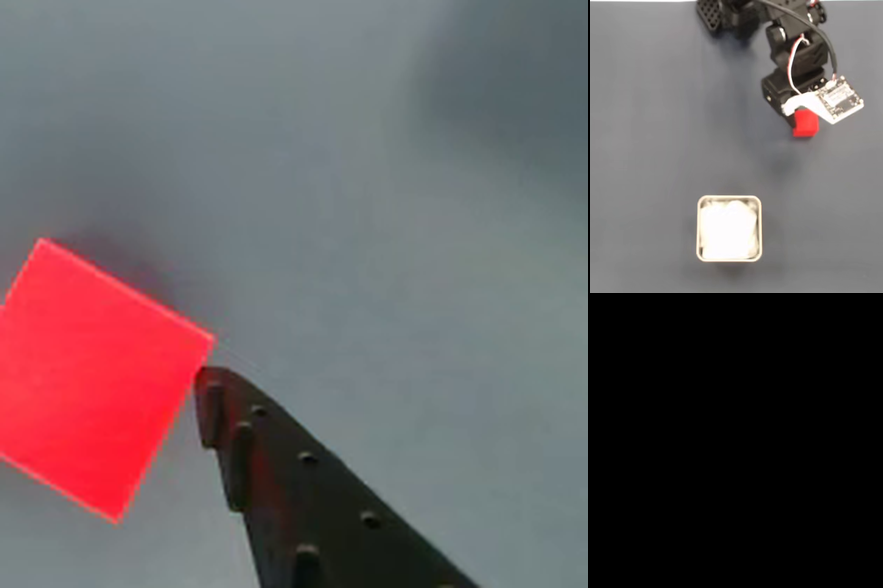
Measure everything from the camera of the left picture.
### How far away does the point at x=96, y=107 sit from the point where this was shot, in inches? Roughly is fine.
around 6 in

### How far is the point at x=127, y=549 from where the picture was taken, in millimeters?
around 158 mm

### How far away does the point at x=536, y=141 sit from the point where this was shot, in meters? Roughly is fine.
around 0.19 m

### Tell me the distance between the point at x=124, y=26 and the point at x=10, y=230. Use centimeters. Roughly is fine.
around 6 cm

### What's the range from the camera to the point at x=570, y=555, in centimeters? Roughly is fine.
around 20 cm

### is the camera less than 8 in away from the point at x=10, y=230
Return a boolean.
true

